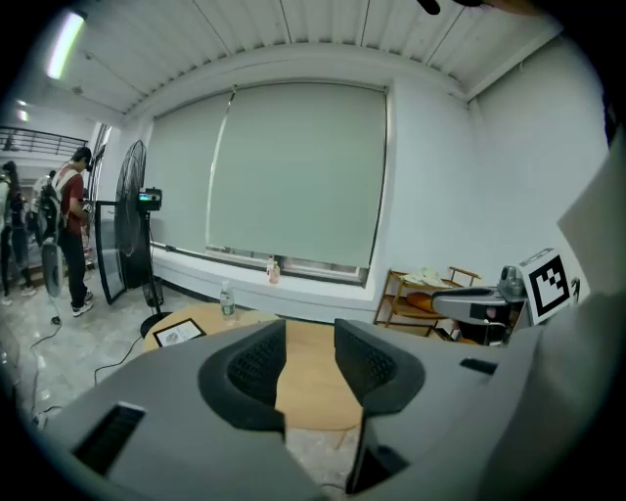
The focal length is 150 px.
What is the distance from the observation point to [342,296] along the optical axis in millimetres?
1289

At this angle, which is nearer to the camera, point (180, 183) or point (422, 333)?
point (422, 333)

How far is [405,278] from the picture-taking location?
3.161 ft

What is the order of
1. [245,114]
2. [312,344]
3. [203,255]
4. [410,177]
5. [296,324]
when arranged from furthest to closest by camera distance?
1. [203,255]
2. [245,114]
3. [410,177]
4. [296,324]
5. [312,344]

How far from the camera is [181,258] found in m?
1.56

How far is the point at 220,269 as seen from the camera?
1.49 m

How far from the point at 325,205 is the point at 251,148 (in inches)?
39.87

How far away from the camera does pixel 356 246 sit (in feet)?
4.66

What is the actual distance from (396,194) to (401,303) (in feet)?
3.05

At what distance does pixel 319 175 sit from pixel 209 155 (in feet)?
4.43

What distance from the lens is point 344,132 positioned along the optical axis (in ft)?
4.11

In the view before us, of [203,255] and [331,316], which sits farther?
[203,255]

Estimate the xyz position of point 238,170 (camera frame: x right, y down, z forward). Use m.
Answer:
(-0.809, -0.811, 1.389)

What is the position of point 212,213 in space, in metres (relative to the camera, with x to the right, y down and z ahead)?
(-1.154, -0.372, 1.486)

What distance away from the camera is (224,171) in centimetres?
140.1

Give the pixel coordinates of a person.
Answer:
(70, 231)

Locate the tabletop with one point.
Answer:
[308,387]

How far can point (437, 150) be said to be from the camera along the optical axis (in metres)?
1.02

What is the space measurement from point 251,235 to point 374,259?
4.179 ft
